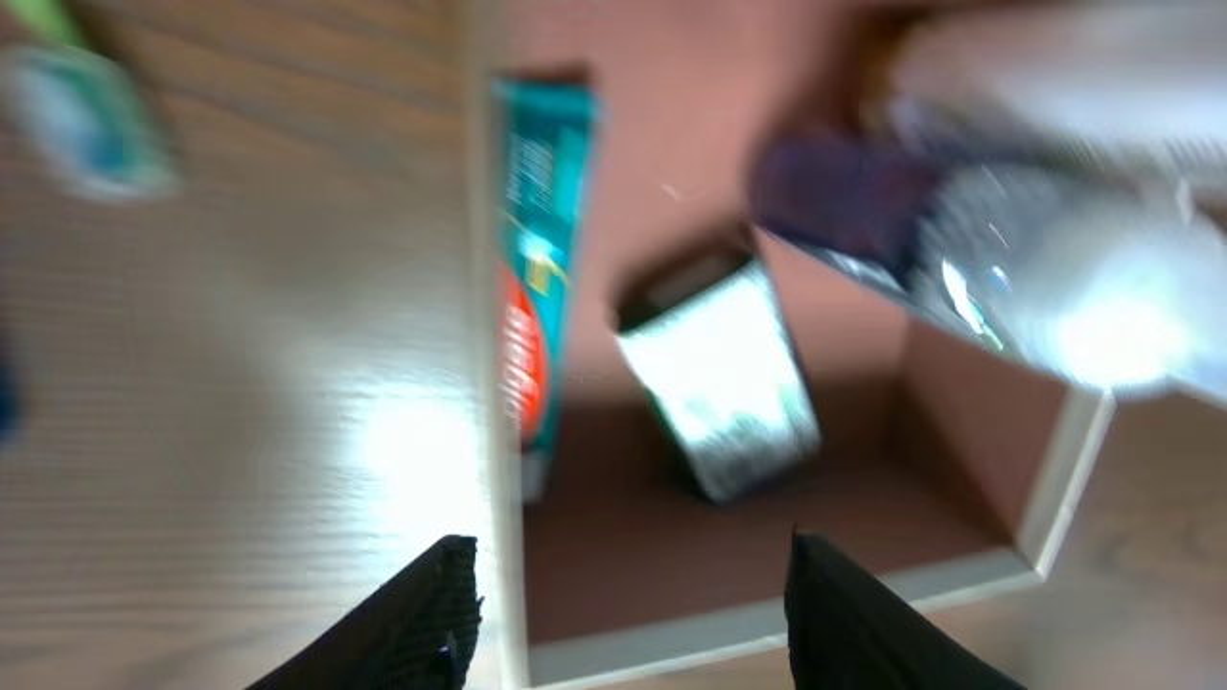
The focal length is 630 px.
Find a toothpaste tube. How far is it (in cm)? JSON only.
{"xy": [547, 112], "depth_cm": 19.7}
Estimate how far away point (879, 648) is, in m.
0.063
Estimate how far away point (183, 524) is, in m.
0.220
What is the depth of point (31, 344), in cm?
18.6
